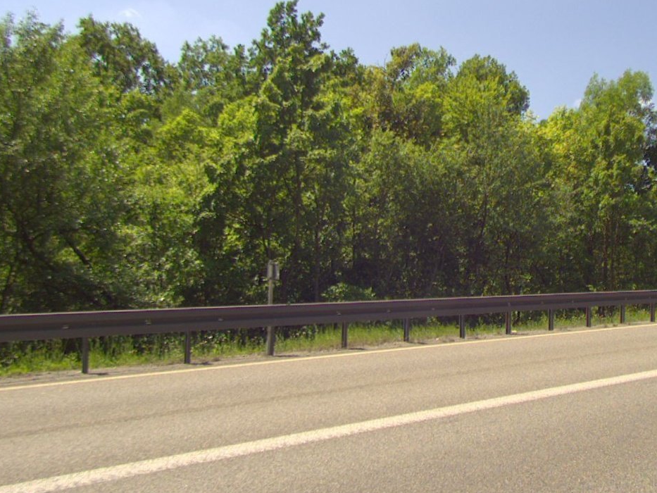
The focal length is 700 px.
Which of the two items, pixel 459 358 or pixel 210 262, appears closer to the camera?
pixel 459 358

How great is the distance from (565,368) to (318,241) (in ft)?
44.1

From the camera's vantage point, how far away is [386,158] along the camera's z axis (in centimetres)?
2233

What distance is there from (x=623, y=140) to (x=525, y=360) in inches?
814

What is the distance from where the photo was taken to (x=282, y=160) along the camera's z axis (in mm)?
20024

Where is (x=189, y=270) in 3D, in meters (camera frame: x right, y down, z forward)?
(-3.50, 0.61, 18.65)

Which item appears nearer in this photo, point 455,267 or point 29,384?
point 29,384

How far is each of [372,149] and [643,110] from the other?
16.4 meters

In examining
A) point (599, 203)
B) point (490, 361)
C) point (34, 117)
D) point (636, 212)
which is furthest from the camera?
point (599, 203)

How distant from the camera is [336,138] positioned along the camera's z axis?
19.4m

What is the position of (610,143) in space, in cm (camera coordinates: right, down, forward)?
(1154, -410, 2746)

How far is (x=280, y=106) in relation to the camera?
754 inches

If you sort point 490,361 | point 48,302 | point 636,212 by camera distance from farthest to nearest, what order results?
point 636,212, point 48,302, point 490,361

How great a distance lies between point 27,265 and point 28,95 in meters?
4.38

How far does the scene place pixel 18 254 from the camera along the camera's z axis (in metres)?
16.3

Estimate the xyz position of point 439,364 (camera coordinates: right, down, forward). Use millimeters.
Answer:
(1513, 1534, 9331)

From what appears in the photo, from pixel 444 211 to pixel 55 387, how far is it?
1548 centimetres

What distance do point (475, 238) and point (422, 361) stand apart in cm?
1432

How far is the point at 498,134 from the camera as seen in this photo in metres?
22.1

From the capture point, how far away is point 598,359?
958 centimetres

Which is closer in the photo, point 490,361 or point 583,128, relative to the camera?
point 490,361

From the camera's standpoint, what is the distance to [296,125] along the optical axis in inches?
777

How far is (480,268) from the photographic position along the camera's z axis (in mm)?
22036
